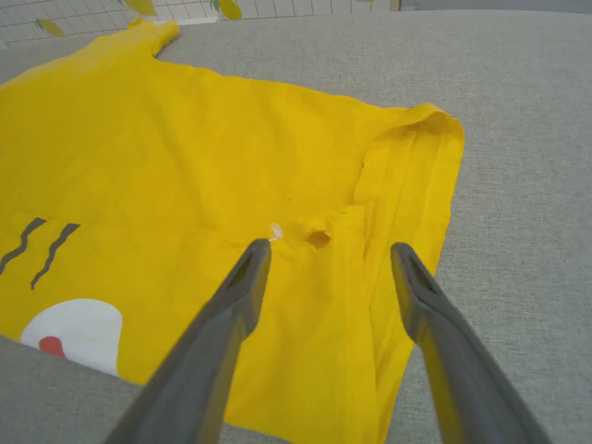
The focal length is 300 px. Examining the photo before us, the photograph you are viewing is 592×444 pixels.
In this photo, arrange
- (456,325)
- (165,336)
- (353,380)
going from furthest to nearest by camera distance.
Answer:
(165,336) > (353,380) > (456,325)

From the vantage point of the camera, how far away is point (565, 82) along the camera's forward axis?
22.8cm

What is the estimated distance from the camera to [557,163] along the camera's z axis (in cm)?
19.1

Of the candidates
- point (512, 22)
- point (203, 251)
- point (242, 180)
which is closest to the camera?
point (203, 251)

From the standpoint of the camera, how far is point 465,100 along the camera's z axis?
0.23 meters

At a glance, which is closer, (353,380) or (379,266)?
(353,380)

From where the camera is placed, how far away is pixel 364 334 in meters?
0.15

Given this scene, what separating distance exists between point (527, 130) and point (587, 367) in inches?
6.19

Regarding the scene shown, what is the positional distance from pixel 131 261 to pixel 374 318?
0.15 meters

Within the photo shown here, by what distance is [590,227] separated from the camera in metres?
0.17

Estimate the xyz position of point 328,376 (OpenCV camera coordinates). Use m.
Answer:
(0.015, 0.070, 0.137)

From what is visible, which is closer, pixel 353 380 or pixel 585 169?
pixel 353 380

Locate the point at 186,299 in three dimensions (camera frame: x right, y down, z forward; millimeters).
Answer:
(-62, 44, 179)

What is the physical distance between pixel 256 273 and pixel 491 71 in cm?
27.3

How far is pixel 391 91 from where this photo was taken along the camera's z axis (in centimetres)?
24.6

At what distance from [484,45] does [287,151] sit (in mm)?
217

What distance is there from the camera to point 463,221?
180 mm

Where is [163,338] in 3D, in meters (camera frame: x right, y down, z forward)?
(-0.071, 0.063, 0.170)

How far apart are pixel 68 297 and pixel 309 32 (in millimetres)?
315

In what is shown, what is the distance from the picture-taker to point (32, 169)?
26.2 centimetres

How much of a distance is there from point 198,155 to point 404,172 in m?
0.15

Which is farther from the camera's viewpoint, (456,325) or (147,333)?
(147,333)

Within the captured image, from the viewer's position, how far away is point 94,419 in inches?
6.82
